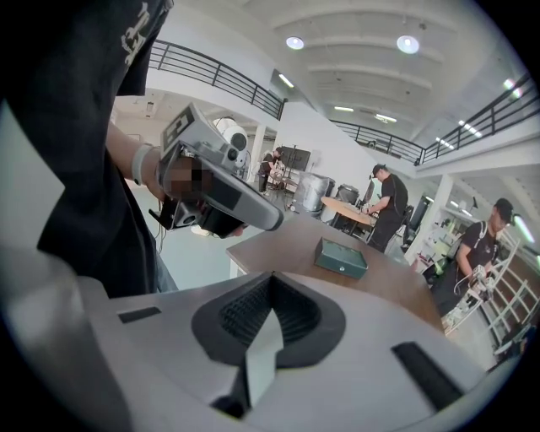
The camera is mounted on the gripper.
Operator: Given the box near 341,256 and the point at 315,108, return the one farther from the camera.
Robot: point at 315,108
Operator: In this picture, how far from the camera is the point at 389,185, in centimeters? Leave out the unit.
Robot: 135.0
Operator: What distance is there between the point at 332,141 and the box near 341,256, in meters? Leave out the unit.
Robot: 4.625
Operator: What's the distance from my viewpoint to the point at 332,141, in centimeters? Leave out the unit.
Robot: 383.8
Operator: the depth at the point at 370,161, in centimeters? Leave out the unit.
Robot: 328.2
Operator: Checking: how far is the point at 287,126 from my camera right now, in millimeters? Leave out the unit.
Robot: 4659
